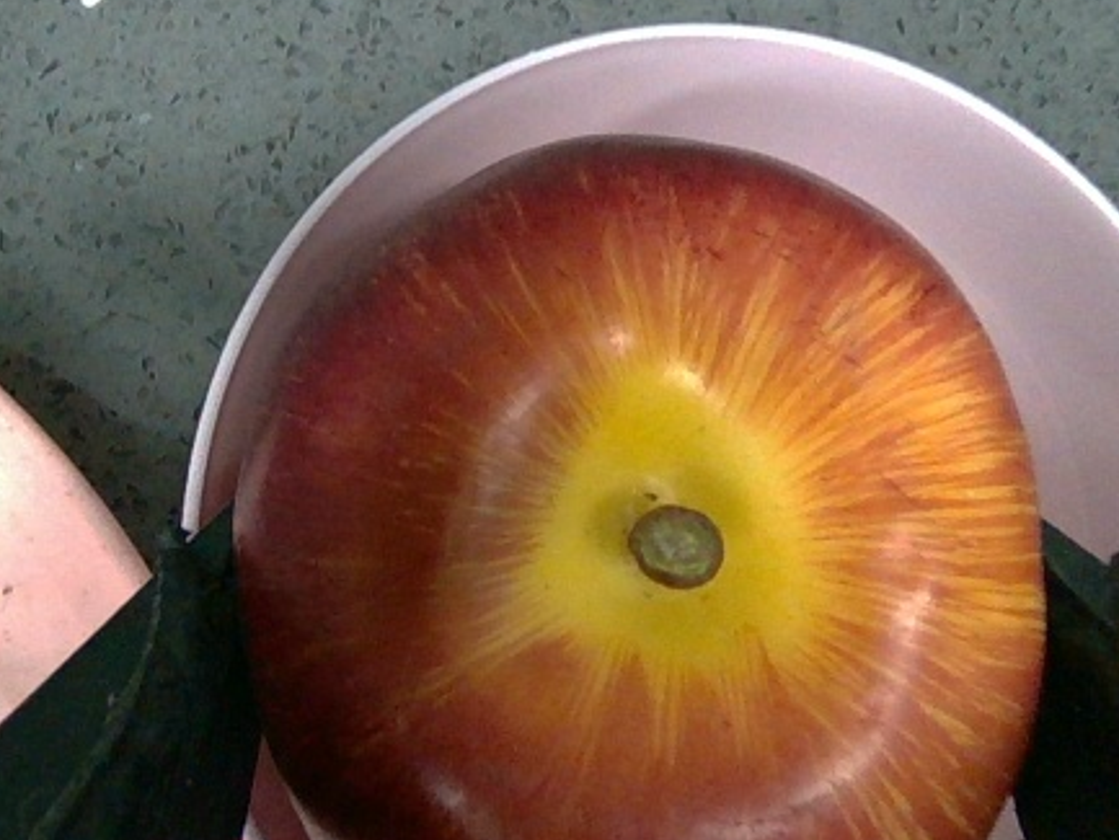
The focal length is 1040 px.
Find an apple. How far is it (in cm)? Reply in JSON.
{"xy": [637, 513], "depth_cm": 7.7}
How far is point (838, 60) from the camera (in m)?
0.123
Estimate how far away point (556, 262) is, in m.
0.081
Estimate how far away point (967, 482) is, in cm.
7.9
